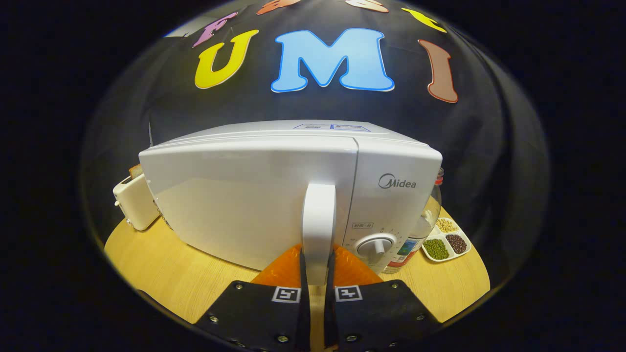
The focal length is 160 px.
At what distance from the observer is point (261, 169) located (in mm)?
104

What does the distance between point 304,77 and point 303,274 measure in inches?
19.11

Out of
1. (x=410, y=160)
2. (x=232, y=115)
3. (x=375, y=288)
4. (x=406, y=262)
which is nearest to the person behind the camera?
(x=375, y=288)

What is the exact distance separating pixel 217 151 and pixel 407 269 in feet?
1.079

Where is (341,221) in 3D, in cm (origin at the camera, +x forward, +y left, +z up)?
(12.1, -1.9, -3.5)

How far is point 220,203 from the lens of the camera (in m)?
0.127

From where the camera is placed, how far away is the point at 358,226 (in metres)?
0.123

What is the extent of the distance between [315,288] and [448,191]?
1.803 ft

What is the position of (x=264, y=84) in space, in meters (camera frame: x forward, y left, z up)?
(0.382, 0.160, 0.341)

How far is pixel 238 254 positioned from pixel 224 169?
5.72 inches

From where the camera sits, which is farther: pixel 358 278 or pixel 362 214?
pixel 362 214

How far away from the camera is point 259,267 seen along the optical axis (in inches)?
7.48

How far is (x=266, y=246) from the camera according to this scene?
15.3cm

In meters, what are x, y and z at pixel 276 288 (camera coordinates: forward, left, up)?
(0.066, 0.022, -0.066)

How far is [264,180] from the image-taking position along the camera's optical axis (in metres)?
0.108

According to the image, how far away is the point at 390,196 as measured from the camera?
0.350ft

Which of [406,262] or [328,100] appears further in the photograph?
[328,100]

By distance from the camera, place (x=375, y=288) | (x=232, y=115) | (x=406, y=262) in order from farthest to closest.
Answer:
(x=232, y=115) > (x=406, y=262) > (x=375, y=288)

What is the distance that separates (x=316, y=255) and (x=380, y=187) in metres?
0.072

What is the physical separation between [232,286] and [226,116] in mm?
568

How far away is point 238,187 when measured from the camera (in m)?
0.114

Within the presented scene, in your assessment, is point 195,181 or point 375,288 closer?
point 375,288

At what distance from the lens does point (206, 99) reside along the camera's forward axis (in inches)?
16.23
